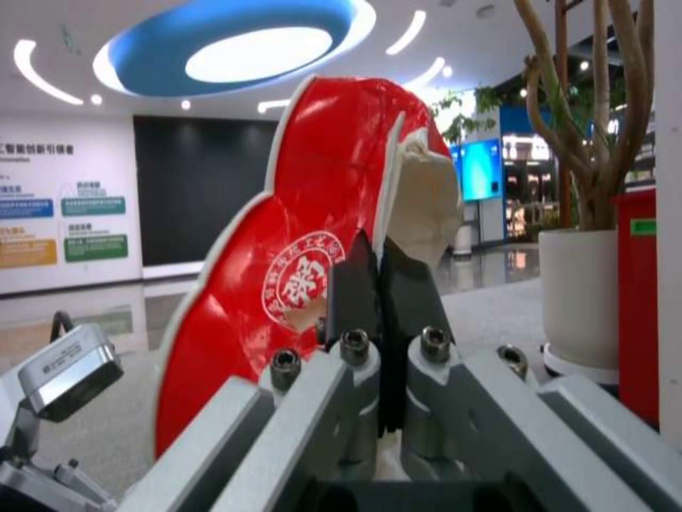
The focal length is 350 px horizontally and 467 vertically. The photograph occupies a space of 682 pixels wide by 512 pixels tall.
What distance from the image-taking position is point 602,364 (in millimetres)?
1222

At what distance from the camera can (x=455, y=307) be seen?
8.023 feet

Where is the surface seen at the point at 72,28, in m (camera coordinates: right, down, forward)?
(-3.114, -2.022, 3.914)

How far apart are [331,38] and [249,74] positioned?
127.9 cm

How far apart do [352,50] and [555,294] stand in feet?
13.71

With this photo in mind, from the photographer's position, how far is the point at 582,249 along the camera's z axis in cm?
117.9

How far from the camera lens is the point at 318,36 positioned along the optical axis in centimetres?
421.5

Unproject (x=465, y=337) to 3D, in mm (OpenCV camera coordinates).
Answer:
(684, 321, 1820)

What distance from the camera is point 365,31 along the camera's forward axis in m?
4.39

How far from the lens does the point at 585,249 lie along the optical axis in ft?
3.85

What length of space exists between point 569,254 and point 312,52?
158.34 inches

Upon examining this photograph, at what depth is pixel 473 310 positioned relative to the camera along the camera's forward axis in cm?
232.2

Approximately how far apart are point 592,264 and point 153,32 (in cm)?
455.8

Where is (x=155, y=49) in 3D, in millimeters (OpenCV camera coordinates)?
(-2256, -1935, 4142)

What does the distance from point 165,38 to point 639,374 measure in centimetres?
476.6

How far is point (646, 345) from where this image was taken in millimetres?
1022

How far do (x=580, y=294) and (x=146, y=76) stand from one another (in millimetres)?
5254

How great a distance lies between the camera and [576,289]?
123.8 centimetres
